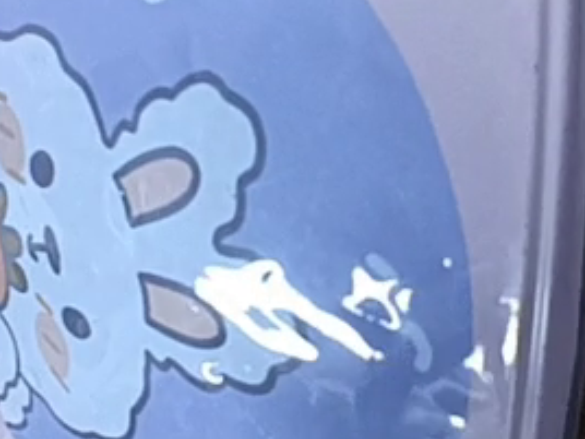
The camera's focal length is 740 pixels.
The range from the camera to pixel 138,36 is 11.9 cm.
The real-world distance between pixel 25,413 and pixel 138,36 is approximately 10.7 cm.
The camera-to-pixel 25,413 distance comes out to 17.7 cm.
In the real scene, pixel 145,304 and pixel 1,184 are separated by 5.2 cm, point to point.
